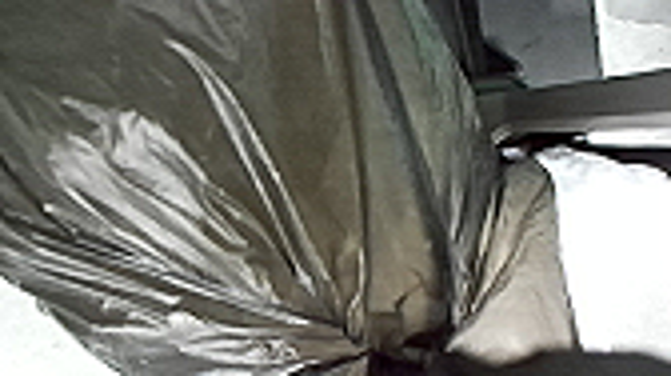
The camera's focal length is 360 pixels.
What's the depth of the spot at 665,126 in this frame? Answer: 6.7 inches
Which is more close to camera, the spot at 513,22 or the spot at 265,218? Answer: the spot at 265,218
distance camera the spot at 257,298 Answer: 5.7 inches
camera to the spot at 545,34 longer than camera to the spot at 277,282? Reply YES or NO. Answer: YES
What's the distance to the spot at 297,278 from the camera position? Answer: 5.5 inches
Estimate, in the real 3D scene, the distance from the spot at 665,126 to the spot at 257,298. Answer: 7.9 inches
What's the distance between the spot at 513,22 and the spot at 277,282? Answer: 19.8 inches
